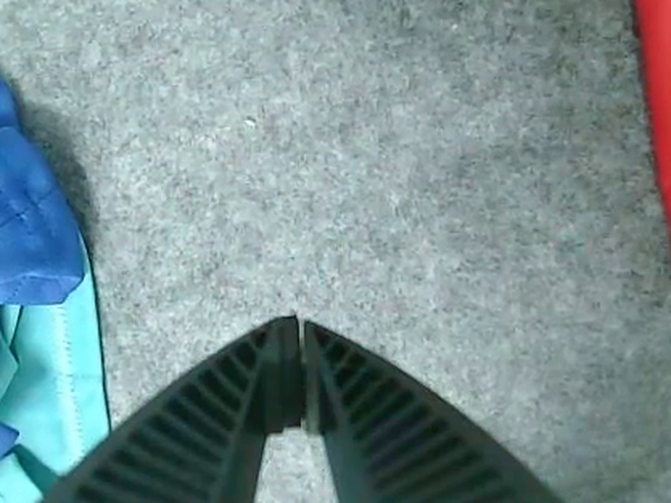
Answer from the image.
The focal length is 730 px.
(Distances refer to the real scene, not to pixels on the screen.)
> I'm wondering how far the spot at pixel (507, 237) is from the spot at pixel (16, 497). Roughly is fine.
14 centimeters
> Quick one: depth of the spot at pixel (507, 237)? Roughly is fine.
19 centimeters
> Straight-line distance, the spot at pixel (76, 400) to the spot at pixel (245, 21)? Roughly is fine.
11 centimeters
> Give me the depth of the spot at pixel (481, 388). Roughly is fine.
21 centimeters
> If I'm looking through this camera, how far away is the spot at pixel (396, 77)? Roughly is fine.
18 centimeters
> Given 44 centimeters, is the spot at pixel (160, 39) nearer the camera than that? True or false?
true
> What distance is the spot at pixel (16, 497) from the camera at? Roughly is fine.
19 centimeters
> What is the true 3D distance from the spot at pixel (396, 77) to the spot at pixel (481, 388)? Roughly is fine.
9 centimeters
